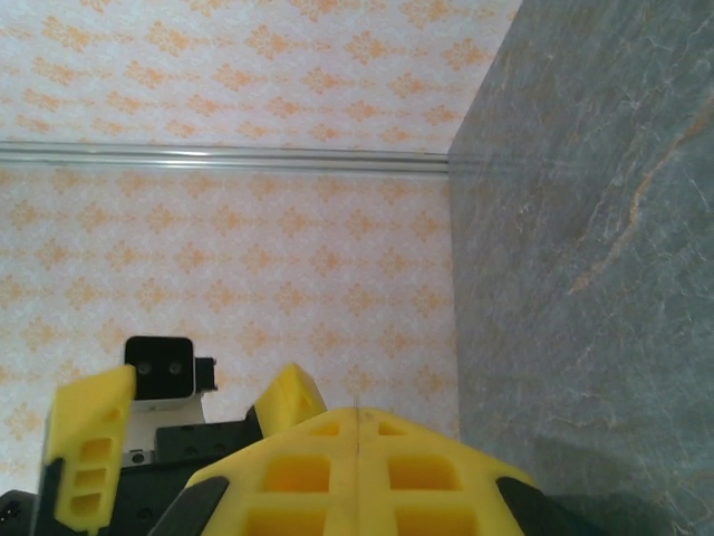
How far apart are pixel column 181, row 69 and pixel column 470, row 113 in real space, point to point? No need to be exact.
414 mm.
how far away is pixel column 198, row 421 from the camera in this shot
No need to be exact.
267 mm.
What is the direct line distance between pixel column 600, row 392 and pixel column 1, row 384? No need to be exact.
895 mm.
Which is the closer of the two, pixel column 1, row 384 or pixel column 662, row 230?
Pixel column 662, row 230.
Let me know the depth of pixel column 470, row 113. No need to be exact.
642 mm.
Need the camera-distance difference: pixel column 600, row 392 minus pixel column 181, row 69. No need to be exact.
-290 mm.
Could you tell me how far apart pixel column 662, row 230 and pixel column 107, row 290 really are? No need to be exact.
819 mm.
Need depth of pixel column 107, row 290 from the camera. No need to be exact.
773 mm.
